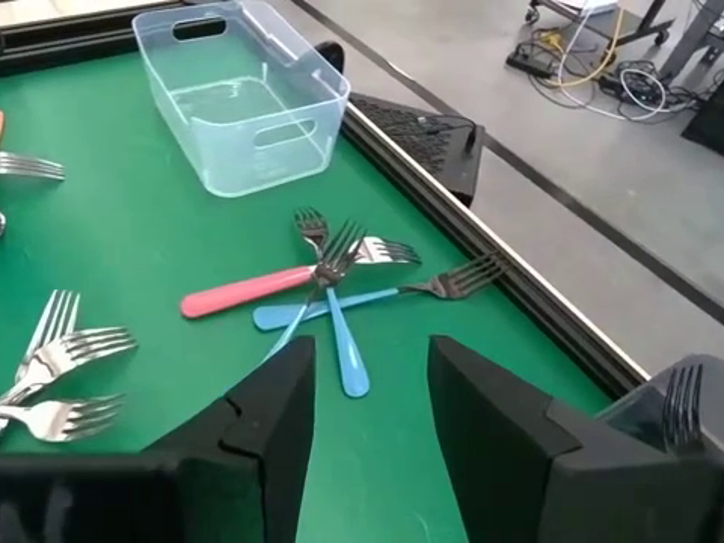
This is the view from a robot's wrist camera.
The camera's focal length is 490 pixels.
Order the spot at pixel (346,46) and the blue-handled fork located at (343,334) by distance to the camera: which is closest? the blue-handled fork located at (343,334)
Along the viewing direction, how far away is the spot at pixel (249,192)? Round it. 44cm
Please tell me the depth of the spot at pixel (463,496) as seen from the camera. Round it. 9cm
